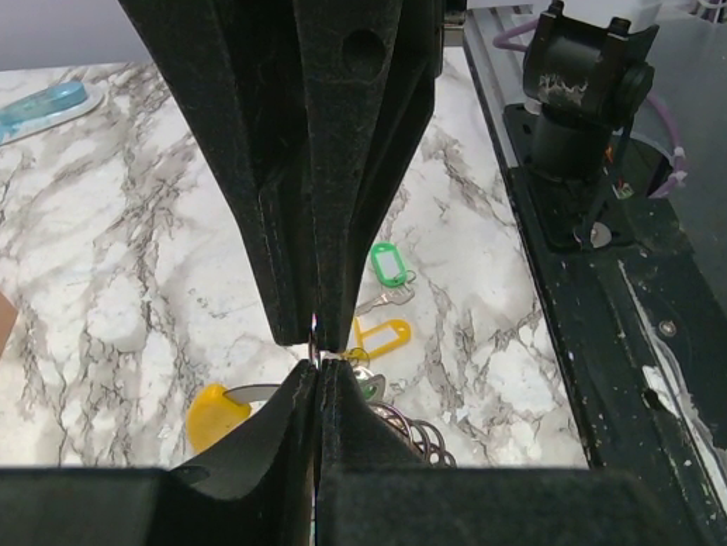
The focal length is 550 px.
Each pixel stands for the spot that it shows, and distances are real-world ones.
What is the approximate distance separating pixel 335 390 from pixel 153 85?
632 millimetres

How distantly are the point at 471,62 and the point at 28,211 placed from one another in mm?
497

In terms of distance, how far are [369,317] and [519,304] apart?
116mm

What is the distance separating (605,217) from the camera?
1.548 ft

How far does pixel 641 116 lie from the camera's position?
0.572 m

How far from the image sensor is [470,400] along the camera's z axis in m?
0.374

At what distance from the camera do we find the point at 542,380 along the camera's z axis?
38.2 cm

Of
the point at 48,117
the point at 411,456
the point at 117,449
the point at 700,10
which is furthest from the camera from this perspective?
the point at 700,10

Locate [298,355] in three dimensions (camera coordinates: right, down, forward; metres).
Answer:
(-0.048, 0.061, 0.402)

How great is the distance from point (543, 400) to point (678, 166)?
28.4 centimetres

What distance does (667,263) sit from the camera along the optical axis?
443mm

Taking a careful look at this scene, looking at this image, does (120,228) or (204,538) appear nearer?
(204,538)

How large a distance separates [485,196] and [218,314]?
0.257m

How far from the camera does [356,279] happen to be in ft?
0.464

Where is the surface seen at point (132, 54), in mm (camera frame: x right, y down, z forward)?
(-297, -281, 713)

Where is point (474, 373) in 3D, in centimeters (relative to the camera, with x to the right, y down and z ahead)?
(7.8, 7.1, 38.7)

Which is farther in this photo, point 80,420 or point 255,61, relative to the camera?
point 80,420

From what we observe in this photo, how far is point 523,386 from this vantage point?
14.97 inches

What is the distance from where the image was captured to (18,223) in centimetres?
50.3

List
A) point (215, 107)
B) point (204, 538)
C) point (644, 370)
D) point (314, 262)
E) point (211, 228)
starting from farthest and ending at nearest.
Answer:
point (211, 228) > point (644, 370) > point (314, 262) > point (215, 107) > point (204, 538)

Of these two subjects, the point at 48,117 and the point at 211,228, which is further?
the point at 48,117

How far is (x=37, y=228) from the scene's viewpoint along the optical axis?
498mm

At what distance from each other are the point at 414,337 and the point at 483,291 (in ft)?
0.227
